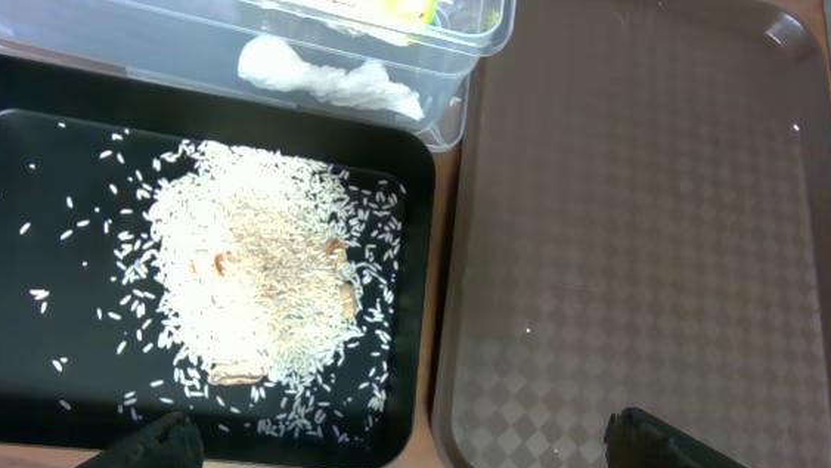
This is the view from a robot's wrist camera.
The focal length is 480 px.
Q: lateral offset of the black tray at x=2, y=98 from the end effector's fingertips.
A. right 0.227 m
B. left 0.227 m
B
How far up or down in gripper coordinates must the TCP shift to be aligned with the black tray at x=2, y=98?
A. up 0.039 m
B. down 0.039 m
A
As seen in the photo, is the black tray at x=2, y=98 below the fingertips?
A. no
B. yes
A
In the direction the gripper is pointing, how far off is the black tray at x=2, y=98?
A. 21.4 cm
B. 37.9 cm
A
